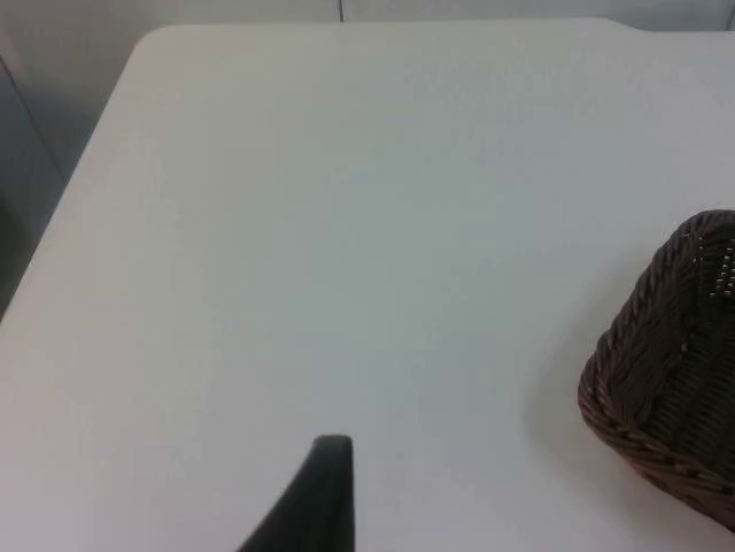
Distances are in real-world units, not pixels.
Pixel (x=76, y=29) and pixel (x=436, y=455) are 24.4 inches apart.
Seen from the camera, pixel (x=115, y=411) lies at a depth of 17.9 inches.
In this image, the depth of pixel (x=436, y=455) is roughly 16.7 inches.
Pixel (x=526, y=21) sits 28.7 inches from the camera.
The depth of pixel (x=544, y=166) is 23.1 inches.
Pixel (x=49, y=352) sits 19.2 inches from the camera.
